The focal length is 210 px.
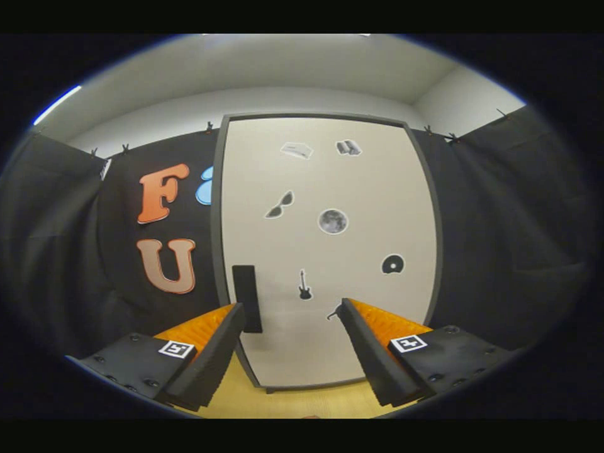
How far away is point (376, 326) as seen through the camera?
0.341 feet

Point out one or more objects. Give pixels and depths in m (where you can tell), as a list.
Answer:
- cream door [360, 189]: 0.350 m
- yellow wooden tabletop [285, 399]
- black vertical handle [247, 297]: 0.312 m

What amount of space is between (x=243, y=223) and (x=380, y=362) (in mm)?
301

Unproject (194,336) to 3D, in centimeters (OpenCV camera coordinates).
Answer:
(-5.7, 6.8, 8.5)

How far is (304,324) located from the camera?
0.325 meters

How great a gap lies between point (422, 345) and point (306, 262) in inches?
10.47

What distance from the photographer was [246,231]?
0.327m

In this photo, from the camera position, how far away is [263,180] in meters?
0.340

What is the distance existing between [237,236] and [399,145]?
1.257ft

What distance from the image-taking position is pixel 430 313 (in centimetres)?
33.9

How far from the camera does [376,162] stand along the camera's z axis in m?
0.359

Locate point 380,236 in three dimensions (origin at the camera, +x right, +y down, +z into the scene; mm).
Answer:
(138, 20, 342)

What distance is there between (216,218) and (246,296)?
0.159 m

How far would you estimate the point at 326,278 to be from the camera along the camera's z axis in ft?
1.077

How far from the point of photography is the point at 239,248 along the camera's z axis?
0.323 m
